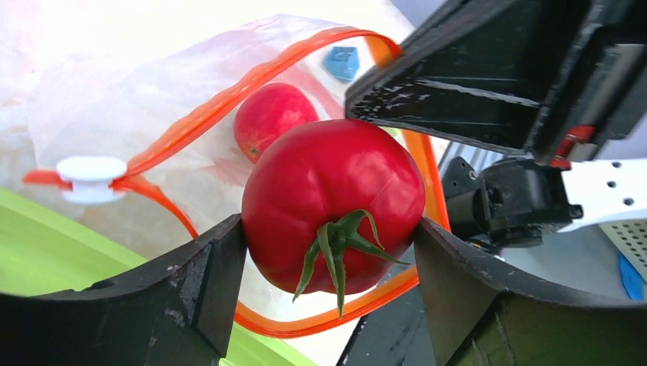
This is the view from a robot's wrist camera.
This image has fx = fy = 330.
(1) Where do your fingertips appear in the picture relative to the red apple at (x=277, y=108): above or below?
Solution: below
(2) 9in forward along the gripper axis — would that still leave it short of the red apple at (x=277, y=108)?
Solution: no
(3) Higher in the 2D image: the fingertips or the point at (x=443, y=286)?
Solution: the fingertips
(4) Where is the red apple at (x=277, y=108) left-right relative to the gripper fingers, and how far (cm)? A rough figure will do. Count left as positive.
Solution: 5
